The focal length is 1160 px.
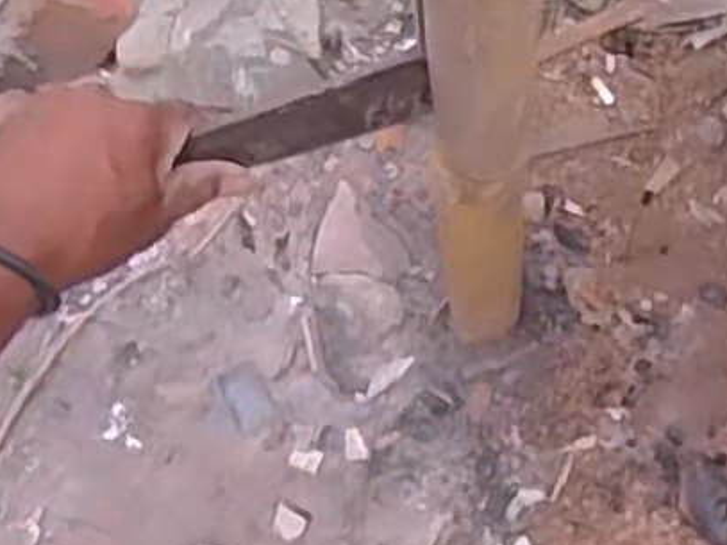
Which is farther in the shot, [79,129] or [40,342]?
[40,342]

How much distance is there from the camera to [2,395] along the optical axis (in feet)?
3.028

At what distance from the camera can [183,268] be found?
0.933 meters

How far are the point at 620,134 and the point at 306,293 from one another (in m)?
0.282

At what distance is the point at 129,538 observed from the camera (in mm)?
893

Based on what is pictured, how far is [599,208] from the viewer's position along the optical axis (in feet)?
2.993

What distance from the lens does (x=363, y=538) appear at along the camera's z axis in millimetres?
870

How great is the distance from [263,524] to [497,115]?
0.436 meters

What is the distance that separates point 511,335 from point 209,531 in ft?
0.897

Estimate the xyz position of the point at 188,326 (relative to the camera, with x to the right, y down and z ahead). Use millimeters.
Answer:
(-137, 42, 923)

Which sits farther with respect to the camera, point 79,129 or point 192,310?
point 192,310

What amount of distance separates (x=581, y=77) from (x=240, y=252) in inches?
12.08

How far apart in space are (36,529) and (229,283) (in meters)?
0.235

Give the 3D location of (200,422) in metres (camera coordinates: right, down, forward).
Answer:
(-0.124, 0.115, 0.902)

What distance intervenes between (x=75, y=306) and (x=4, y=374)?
7.4 centimetres

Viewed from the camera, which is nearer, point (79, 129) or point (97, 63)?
point (79, 129)

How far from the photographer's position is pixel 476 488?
87.0 cm

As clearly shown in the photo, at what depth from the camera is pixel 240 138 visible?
0.533 metres

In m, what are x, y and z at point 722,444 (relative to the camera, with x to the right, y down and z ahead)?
(0.275, 0.132, 0.870)

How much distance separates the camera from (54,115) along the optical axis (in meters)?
0.494

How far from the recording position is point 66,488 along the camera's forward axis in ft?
2.981
